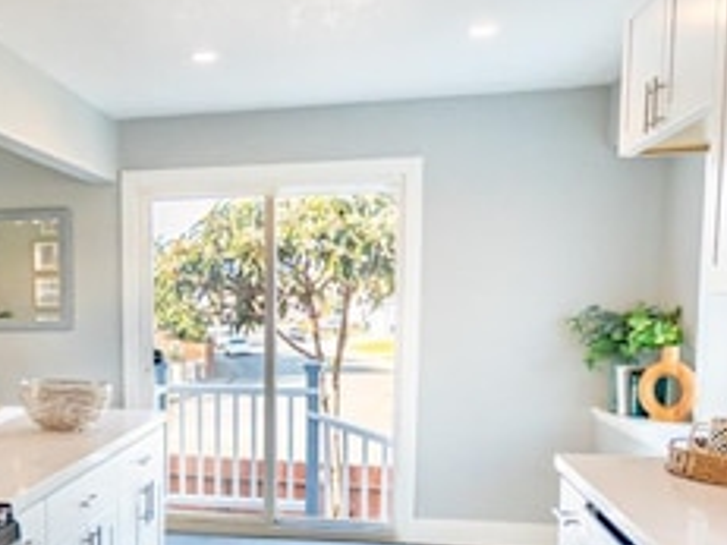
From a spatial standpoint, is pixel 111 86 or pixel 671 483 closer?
pixel 671 483

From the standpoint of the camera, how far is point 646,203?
5.09 meters

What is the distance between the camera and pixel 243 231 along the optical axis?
5265 millimetres

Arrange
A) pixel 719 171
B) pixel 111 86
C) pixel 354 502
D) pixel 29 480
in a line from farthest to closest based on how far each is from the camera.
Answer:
pixel 354 502
pixel 111 86
pixel 719 171
pixel 29 480

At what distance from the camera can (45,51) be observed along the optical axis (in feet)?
12.3

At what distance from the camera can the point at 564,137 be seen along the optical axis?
202 inches

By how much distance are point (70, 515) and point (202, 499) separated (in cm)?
307

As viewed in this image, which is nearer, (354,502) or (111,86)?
(111,86)

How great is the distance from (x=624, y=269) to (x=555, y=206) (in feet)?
1.54

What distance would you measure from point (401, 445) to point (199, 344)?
130 cm

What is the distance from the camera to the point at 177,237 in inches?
208

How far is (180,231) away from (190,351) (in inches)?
28.3

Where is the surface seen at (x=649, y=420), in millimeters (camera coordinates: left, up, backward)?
(-1248, -704, -4495)

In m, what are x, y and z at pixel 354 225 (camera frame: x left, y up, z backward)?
(0.09, 0.26, -5.28)

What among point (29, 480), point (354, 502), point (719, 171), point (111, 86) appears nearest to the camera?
point (29, 480)

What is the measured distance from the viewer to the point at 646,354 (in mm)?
4804

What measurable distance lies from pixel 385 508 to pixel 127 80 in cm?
278

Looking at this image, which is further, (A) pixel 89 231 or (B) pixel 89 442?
(A) pixel 89 231

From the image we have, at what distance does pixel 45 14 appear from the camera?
328cm

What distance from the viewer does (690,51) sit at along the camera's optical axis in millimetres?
2864

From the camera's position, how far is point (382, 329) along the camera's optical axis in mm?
5244

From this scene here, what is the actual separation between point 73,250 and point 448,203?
6.96ft

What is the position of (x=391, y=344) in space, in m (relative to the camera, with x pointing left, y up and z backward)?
(-0.12, -0.42, -5.21)
